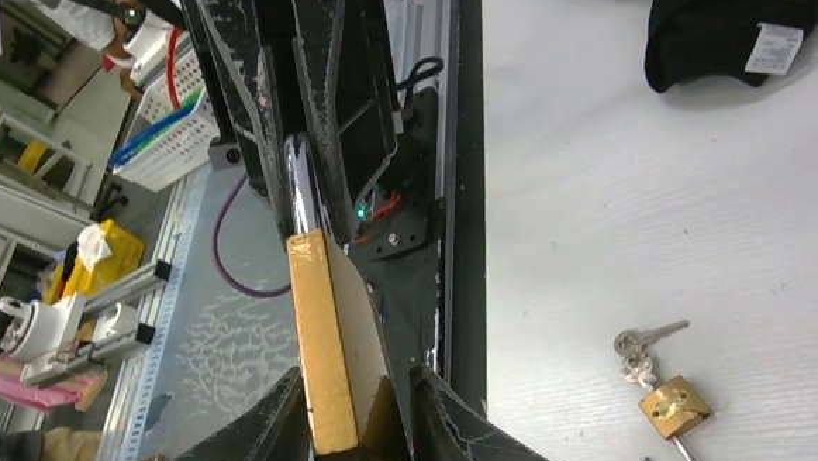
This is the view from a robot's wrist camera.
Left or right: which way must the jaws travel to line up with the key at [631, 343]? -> Right
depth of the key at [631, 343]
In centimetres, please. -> 35.0 centimetres
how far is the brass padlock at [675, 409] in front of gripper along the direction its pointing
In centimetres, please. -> 7.2 centimetres
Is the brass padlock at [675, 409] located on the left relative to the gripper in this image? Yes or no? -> No
